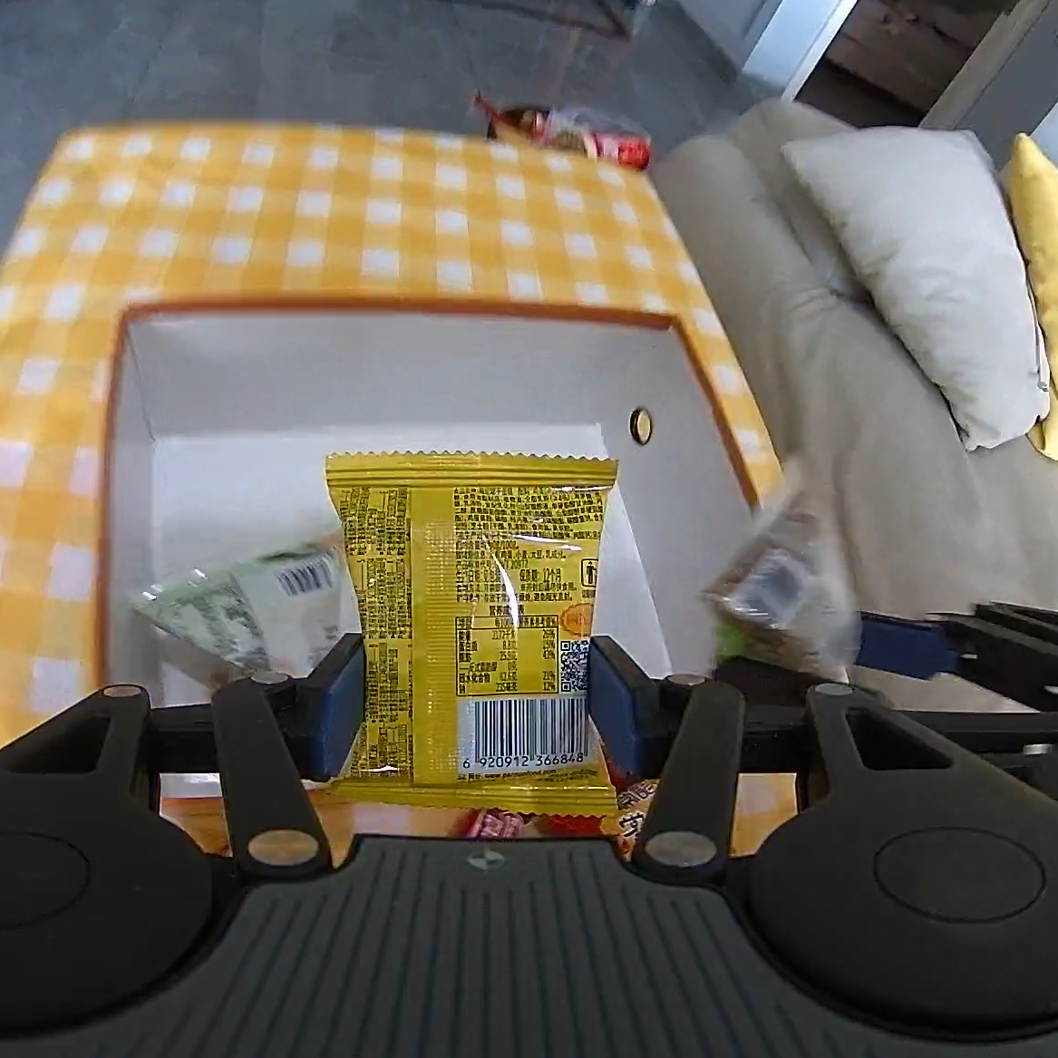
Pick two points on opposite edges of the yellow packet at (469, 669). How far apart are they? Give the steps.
Physical size ≈ 7.6 cm
Edge pixels: (468, 801), (471, 455)
Size in the image = √((471 - 468)² + (801 - 455)²) = 346 px
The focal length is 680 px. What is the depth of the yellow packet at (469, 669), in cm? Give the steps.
Depth = focal length × physical size / size in the image = 680 × 7.6 / 346 = 14.9 cm
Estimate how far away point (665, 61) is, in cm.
192.8
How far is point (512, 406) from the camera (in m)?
0.41
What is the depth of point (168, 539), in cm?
33.6
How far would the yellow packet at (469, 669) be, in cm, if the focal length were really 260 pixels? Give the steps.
Depth = focal length × physical size / size in the image = 260 × 7.6 / 346 = 5.7 cm
